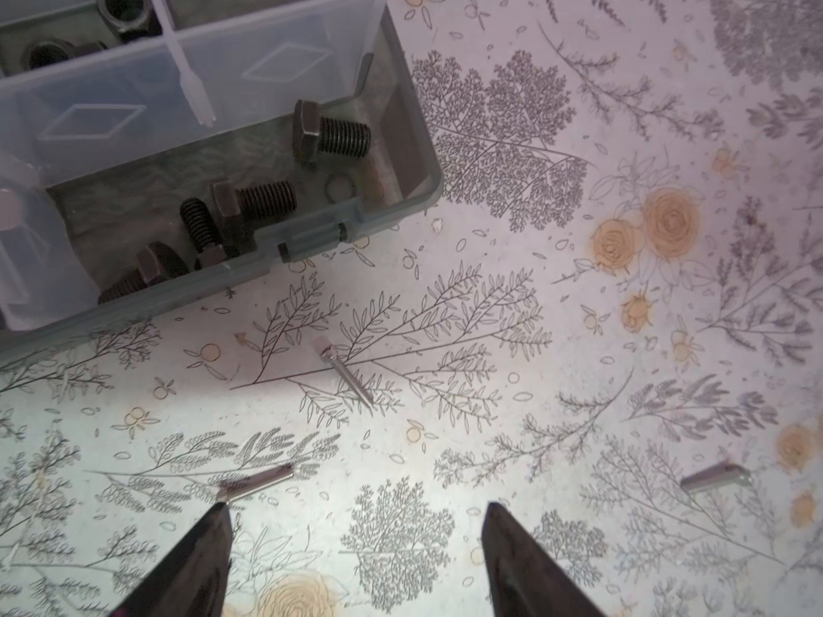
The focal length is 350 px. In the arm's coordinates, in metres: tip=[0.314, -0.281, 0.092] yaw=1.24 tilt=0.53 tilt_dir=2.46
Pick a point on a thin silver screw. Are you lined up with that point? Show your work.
Thin silver screw: pixel (356, 386)
Going straight down, the gripper lands at: (330, 434)
Gap right in the image: about 0.012 m
Gap up in the image: about 0.022 m
Image right, in the arm's axes = (cos(yaw), sin(yaw)) = (cos(1.24), sin(1.24)) = (0.325, 0.946)
Image up, in the arm's axes = (-sin(yaw), cos(yaw)) = (-0.946, 0.325)
Move = gap right * image right + gap up * image up = 0.012 * (0.325, 0.946) + 0.022 * (-0.946, 0.325) = (-0.017, 0.019) m
Target = tip + move = (0.314, -0.281) + (-0.017, 0.019) = (0.297, -0.262) m
Length of the move = sqrt((-0.017)^2 + 0.019^2) = 0.025 m
Lined up (within 0.02 m)? 0.025 >= 0.02, so no
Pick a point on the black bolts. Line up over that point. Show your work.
Black bolts: pixel (332, 137)
Going straight down, the gripper lands at: (330, 434)
Gap right in the image: about 0.000 m
Gap up in the image: about 0.130 m
Image right, in the arm's axes = (cos(yaw), sin(yaw)) = (cos(1.24), sin(1.24)) = (0.325, 0.946)
Image up, in the arm's axes = (-sin(yaw), cos(yaw)) = (-0.946, 0.325)
Move = gap right * image right + gap up * image up = 0.000 * (0.325, 0.946) + 0.130 * (-0.946, 0.325) = (-0.123, 0.042) m
Target = tip + move = (0.314, -0.281) + (-0.123, 0.042) = (0.191, -0.239) m
Length of the move = sqrt((-0.123)^2 + 0.042^2) = 0.130 m
Lined up before moving (within 0.02 m)? 0.130 >= 0.02, so no
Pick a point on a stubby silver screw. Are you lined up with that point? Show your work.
Stubby silver screw: pixel (255, 482)
Going straight down, the gripper lands at: (330, 434)
Gap right in the image: about -0.035 m
Gap up in the image: about -0.018 m
Image right, in the arm's axes = (cos(yaw), sin(yaw)) = (cos(1.24), sin(1.24)) = (0.325, 0.946)
Image up, in the arm's axes = (-sin(yaw), cos(yaw)) = (-0.946, 0.325)
Move = gap right * image right + gap up * image up = -0.035 * (0.325, 0.946) + (-0.018) * (-0.946, 0.325) = (0.006, -0.039) m
Target = tip + move = (0.314, -0.281) + (0.006, -0.039) = (0.320, -0.320) m
Length of the move = sqrt(0.006^2 + (-0.039)^2) = 0.039 m
Lined up (within 0.02 m)? 0.039 >= 0.02, so no
